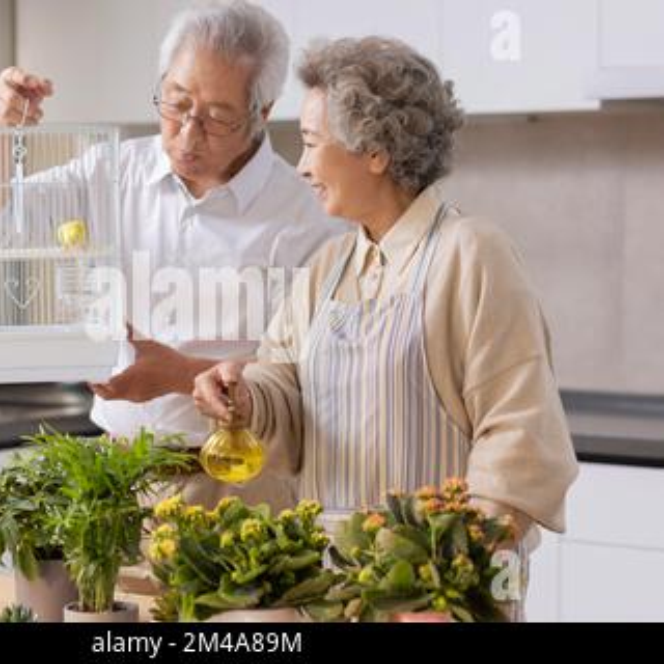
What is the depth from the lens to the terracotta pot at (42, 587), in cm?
319.1
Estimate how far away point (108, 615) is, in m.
3.115
